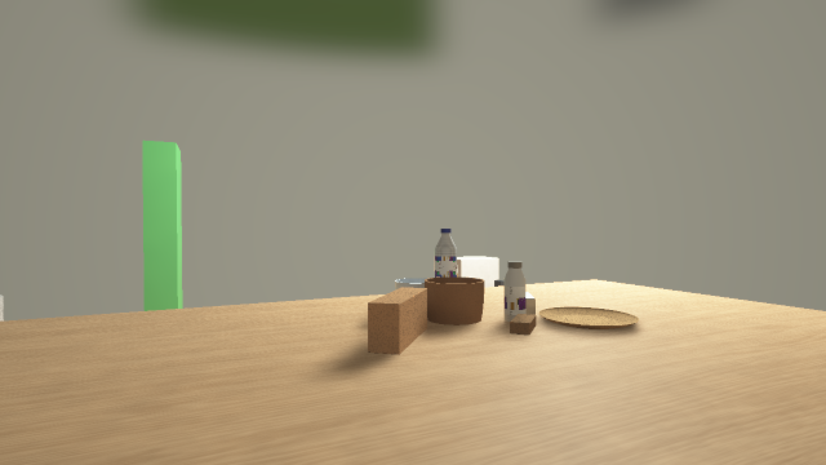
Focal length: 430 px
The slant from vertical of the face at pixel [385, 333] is 0°.
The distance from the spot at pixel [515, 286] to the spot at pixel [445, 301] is 15.5 centimeters.
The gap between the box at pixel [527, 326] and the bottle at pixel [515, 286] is 1.8 centimeters.
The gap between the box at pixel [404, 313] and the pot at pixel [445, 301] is 4.3 centimeters.
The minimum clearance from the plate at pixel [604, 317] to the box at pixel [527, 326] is 2.2 centimeters.
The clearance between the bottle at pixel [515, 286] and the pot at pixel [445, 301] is 4.2 centimeters.
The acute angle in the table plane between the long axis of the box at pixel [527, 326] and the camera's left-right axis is 66°.
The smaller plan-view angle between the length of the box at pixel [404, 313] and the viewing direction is 16°.
